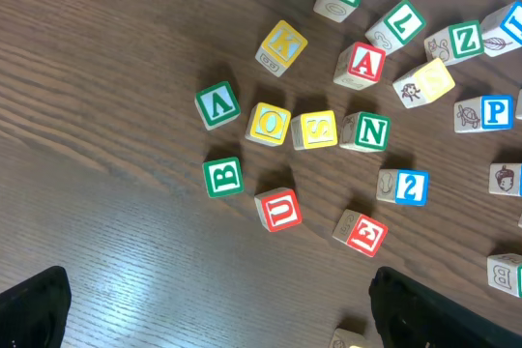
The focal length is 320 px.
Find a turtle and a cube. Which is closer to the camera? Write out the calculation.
Turtle: at (465, 114), depth ≈ 29.5 cm
Cube: at (283, 44), depth ≈ 26.4 cm
Comparison: 26.4 < 29.5
Closer: cube
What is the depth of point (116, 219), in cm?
28.9
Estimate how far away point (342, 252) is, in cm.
30.5
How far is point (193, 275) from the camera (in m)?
0.29
